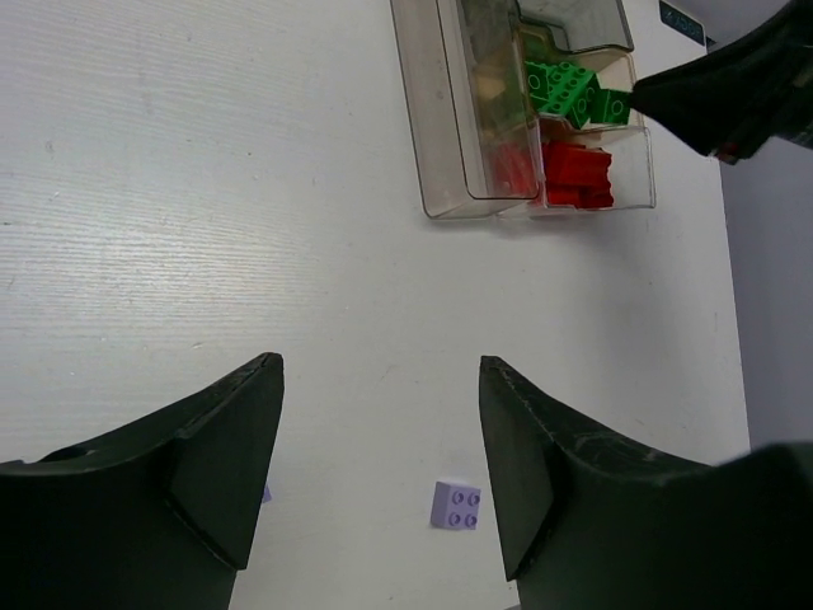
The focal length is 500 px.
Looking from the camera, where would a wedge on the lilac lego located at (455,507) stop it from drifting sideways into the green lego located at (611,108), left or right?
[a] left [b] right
[b]
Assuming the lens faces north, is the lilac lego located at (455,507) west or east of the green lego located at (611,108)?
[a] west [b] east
[a]
